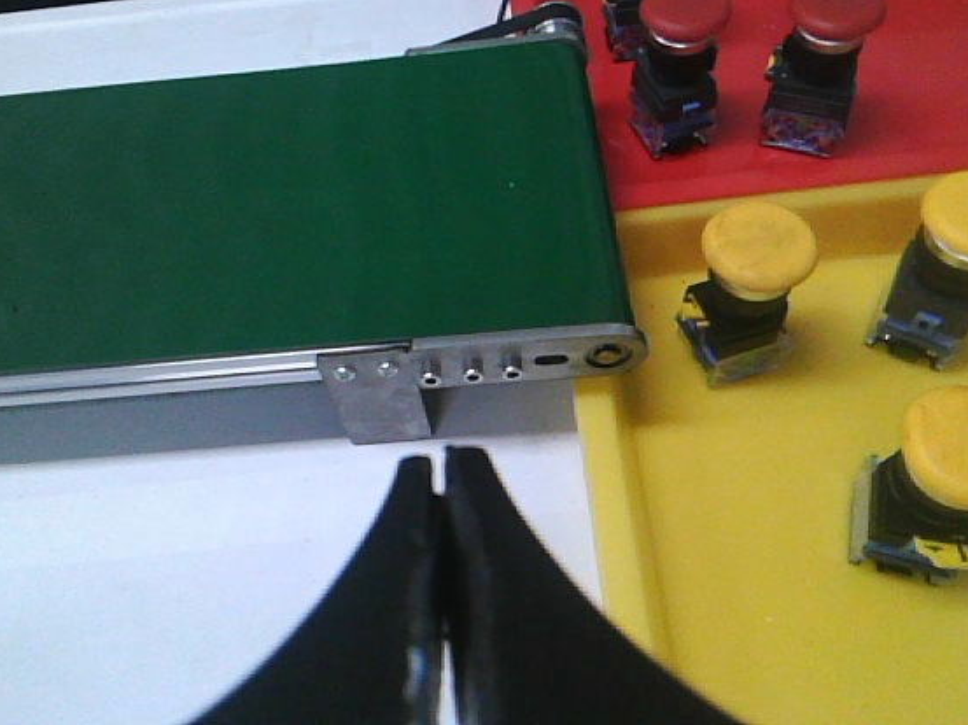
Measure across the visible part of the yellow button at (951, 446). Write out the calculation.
Actual size ≈ 3.6 cm
Endpoints: (951, 386), (951, 506)
Size in pixels = 506 - 386 = 120 px
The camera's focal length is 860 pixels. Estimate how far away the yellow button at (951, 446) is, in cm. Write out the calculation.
Distance = focal length × actual size / size in pixels = 860 × 3.6 / 120 = 25.8 cm
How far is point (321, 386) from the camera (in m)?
0.373
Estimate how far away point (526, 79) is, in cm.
36.7
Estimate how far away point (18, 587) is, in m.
0.336
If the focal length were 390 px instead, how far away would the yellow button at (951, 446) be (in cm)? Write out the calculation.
Distance = focal length × actual size / size in pixels = 390 × 3.6 / 120 = 11.7 cm
